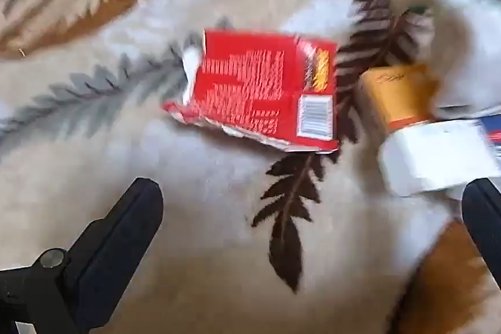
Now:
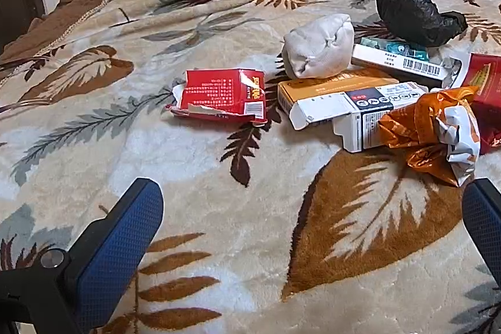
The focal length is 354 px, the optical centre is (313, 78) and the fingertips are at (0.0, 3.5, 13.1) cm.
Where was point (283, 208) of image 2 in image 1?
out of view
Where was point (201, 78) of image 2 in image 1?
[229, 45]
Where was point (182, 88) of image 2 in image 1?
[197, 60]
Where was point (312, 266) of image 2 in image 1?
out of view
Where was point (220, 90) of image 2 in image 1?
[260, 71]
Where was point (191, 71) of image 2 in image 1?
[214, 32]
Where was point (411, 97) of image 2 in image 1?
out of view
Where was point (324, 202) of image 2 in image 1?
[418, 330]
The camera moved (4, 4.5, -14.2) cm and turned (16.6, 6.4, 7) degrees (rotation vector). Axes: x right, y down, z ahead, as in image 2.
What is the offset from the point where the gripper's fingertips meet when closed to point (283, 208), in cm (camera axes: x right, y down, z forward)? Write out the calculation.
In image 1: out of view, so can't triangulate
Depth: about 22.1 cm
Right of the camera: about -2.0 cm
Down from the camera: about 8.5 cm
From the fingertips = (right, down, depth) - fingertips = (-2.0, 8.5, 22.1) - (0.0, 3.5, 13.1) = (-2.0, 5.0, 9.0) cm
Between the fingers? no
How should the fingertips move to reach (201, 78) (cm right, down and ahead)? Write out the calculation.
In image 1: (229, 45)
Lens distortion: small
Corrected for the turn = (229, 45) rotated by (-16.6, -6.4, -7) degrees = (186, 163)
Disparity in y = 163 - 78 = 85 px
Pixels from centre = 163 - 78 = 85 px
Depth = (focal length * move down - pixels from centre * move ahead) / disparity = (354 * 4.5 - 85 * (-14.2)) / 85 = (1593 - (-1207)) / 85 = 2800 / 85 = 32.9 cm
Right of the camera: about -10.8 cm
Down from the camera: about -0.1 cm
From the fingertips = (right, down, depth) - fingertips = (-10.8, -0.1, 32.9) - (0.0, 3.5, 13.1) = (-10.8, -3.6, 19.8) cm
Between the fingers? no
